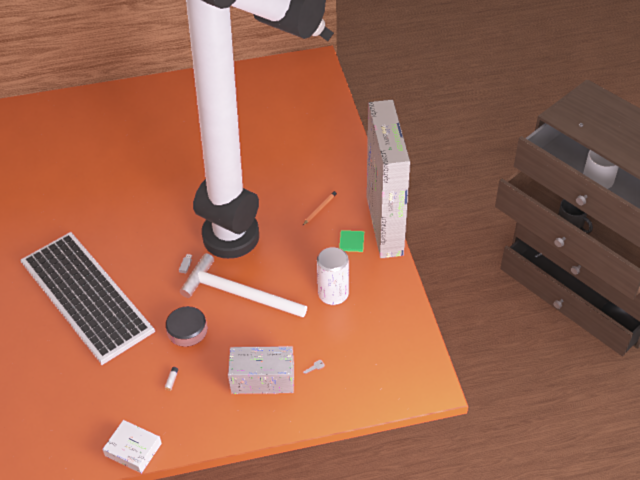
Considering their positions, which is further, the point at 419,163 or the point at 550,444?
the point at 419,163

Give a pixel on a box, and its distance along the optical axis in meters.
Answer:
[387, 178], 1.896 meters

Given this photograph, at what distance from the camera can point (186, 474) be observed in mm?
2664

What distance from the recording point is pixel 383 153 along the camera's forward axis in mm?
1884

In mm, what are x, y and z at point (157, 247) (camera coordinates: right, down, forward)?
(-372, 17, 2127)

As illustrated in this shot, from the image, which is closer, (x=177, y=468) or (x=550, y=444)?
(x=177, y=468)

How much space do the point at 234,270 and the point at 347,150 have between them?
459 mm

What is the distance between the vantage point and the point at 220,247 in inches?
81.74

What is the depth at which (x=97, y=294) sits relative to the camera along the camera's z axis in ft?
6.644

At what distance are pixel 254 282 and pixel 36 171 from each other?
26.12 inches

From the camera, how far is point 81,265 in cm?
207.6

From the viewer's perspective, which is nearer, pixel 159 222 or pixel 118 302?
pixel 118 302

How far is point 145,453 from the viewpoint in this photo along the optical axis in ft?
5.762

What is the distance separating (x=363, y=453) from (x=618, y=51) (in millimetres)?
2138

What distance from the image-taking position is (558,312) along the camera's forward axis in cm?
300.1

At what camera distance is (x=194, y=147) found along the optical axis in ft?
7.678

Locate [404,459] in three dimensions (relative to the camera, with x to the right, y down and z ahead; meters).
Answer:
(0.244, 0.633, 2.677)

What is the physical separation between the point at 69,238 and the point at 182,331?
401 mm
